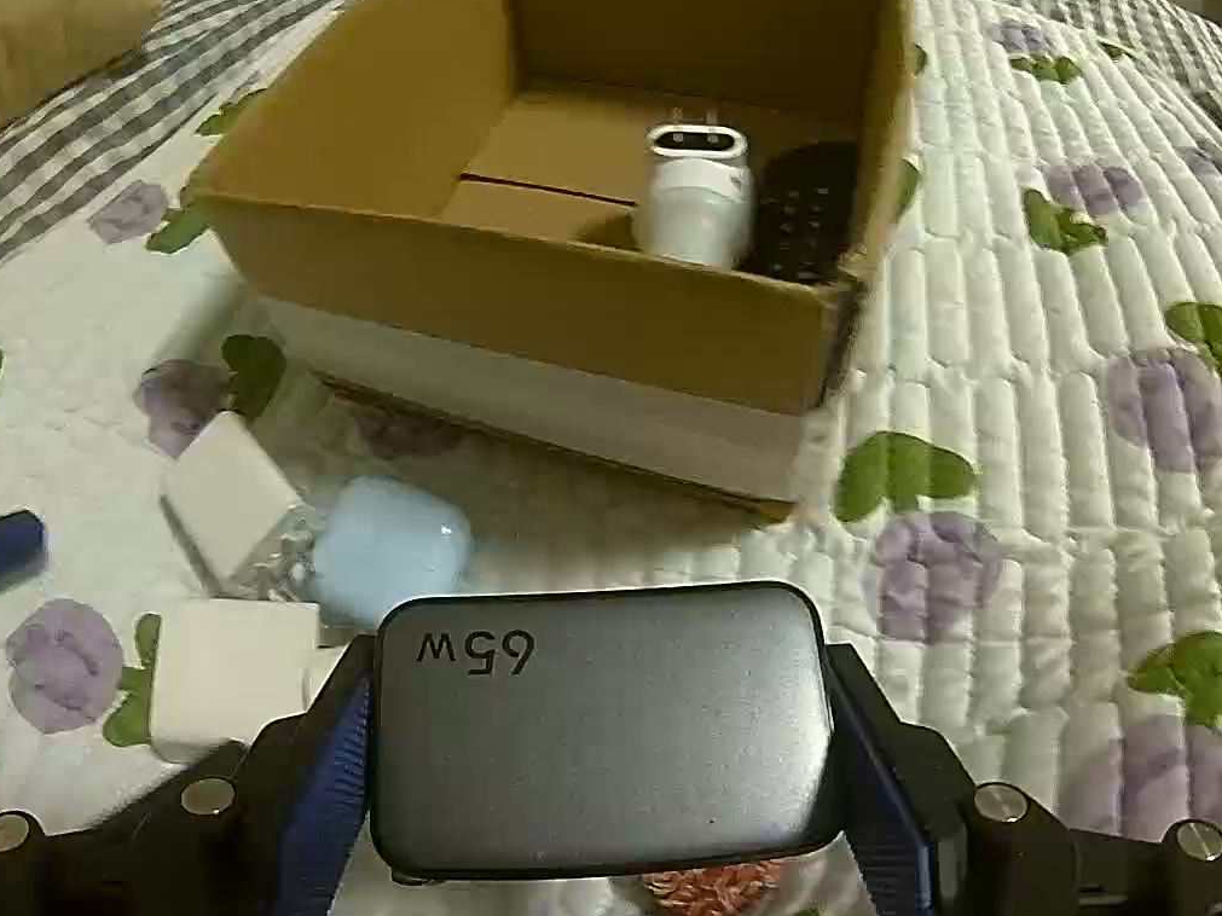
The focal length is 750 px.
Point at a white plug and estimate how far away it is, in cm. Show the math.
Position in the image: (700, 187)
Opposite edges: (646, 188), (750, 201)
Apparent size = sqrt((750 - 646)**2 + (201 - 188)**2) = 105 px
True size ~ 3.7 cm
Distance from the camera = focal length * true size / apparent size = 750 * 3.7 / 105 = 26.4 cm
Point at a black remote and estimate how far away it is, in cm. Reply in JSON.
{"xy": [801, 210], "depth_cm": 26.3}
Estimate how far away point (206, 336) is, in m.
0.278
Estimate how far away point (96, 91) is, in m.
0.293
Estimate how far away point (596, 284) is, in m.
0.157
